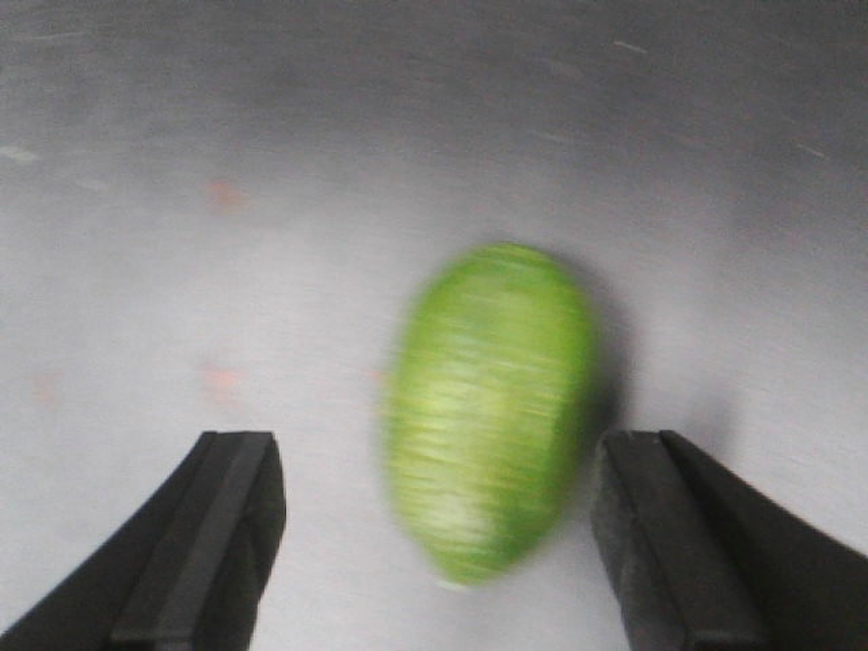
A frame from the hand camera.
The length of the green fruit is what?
around 7.7 cm
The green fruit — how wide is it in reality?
Somewhere near 4.8 cm.
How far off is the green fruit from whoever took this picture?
About 14.5 cm.
